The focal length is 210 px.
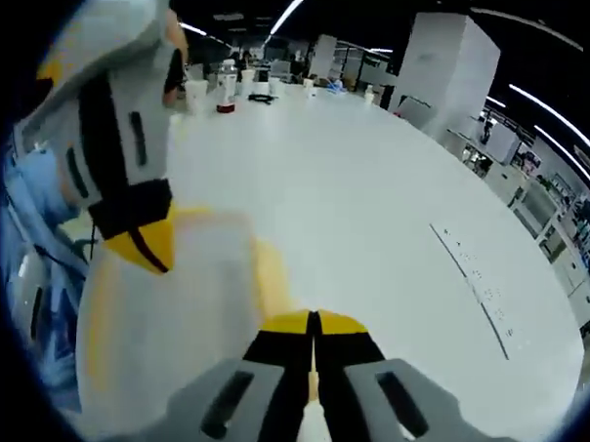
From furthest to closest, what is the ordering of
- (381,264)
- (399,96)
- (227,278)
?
(399,96), (381,264), (227,278)

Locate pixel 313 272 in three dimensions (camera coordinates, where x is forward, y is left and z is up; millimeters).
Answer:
(221, -19, -57)

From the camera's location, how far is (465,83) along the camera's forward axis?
4.983 feet

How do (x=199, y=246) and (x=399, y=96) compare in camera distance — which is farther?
(x=399, y=96)

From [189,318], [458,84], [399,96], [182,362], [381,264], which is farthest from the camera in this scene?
[399,96]

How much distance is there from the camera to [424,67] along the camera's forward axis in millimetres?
1838

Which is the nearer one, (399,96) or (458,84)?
(458,84)

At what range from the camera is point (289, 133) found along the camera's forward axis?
51.2 centimetres

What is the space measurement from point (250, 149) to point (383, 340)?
41.2 cm

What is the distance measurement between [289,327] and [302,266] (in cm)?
14.0

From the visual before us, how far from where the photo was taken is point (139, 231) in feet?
0.281

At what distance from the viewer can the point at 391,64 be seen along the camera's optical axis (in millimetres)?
2510

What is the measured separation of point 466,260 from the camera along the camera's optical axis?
25.4 cm

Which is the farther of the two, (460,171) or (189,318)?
(460,171)

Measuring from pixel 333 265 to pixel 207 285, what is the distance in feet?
0.464

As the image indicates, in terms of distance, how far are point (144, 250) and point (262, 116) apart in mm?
628

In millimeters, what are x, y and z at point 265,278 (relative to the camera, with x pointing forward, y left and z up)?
(209, 32, -60)

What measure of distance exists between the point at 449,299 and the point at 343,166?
0.321 m

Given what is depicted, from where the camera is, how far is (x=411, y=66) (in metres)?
2.066

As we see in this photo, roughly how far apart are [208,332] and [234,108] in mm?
736

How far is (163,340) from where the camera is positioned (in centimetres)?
14.1

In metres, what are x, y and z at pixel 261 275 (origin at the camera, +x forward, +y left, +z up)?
(0.211, 0.036, -0.058)

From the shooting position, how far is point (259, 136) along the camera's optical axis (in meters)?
0.478
